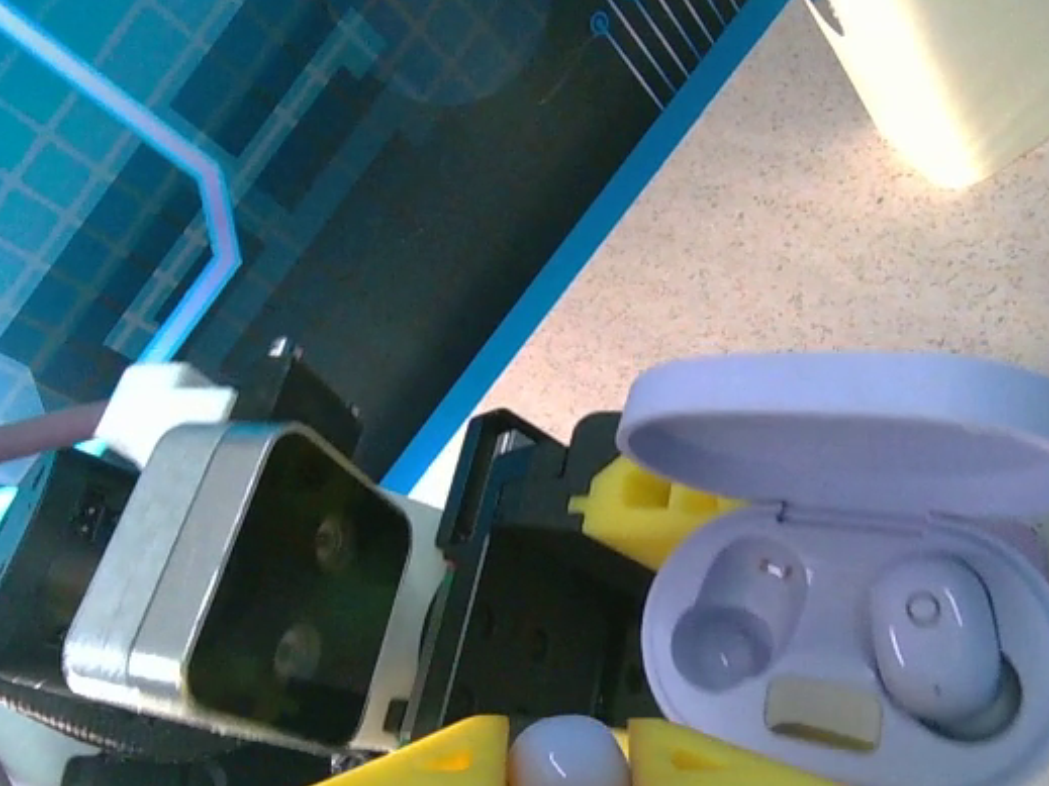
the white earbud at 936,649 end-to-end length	24 millimetres
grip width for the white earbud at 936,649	16 millimetres
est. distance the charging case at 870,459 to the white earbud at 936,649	26 millimetres
